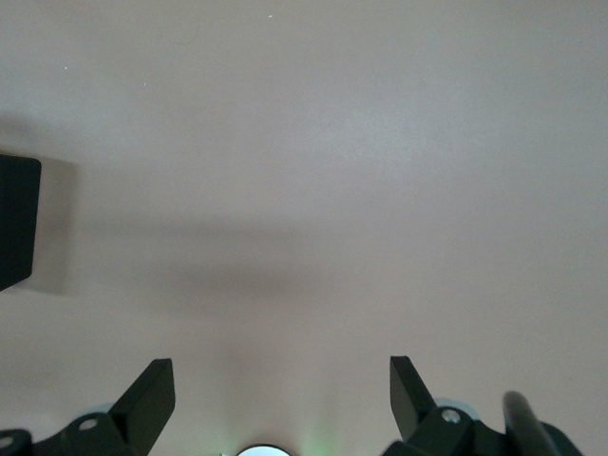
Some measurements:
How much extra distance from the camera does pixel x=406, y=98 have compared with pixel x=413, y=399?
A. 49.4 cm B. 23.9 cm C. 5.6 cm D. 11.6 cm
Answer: A. 49.4 cm
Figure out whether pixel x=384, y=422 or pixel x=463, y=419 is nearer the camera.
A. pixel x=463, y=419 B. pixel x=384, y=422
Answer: A. pixel x=463, y=419
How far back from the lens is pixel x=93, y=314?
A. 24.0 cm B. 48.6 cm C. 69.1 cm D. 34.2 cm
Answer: C. 69.1 cm
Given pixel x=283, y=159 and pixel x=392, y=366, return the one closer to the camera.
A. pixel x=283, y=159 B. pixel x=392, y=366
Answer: B. pixel x=392, y=366
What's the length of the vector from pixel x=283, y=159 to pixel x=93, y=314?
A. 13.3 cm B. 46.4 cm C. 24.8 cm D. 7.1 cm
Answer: B. 46.4 cm
